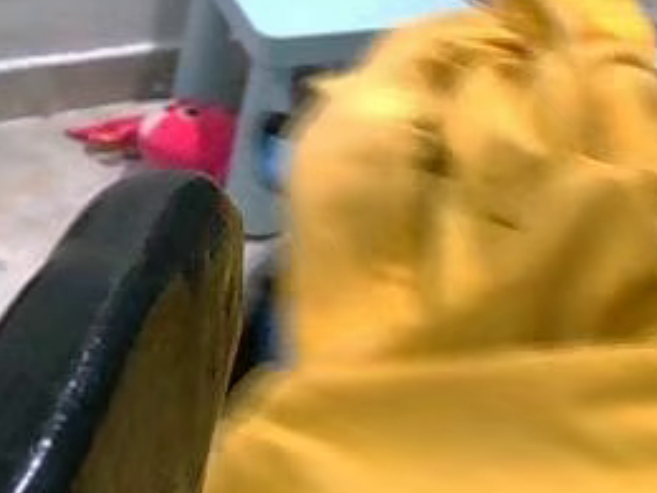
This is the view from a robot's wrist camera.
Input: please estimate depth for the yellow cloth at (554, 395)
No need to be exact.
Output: 27 cm.
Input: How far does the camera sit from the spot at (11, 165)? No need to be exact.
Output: 135 cm.
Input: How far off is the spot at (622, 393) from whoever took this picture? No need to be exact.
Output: 27 cm.
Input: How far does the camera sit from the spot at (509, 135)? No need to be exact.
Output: 32 cm.
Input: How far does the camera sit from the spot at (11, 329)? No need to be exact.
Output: 7 cm.
